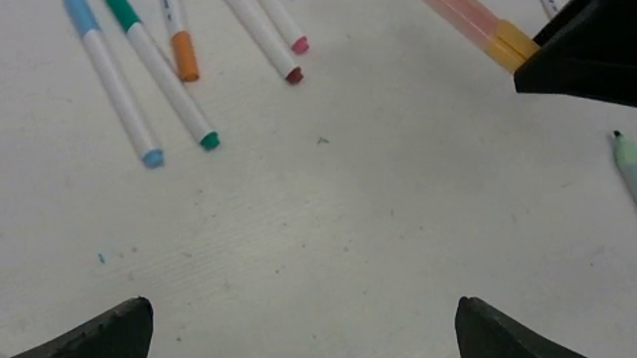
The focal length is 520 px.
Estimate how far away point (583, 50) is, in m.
0.272
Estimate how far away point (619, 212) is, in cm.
42.7
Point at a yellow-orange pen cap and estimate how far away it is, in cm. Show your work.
Location: (181, 42)
Edges: (178, 32), (190, 81)
Size in the image = sqrt((190 - 178)^2 + (81 - 32)^2) = 50 px
Actual size ≈ 3.3 cm
Distance = focal length * actual size / size in the image = 520 * 3.3 / 50 = 34.3 cm
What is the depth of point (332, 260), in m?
0.338
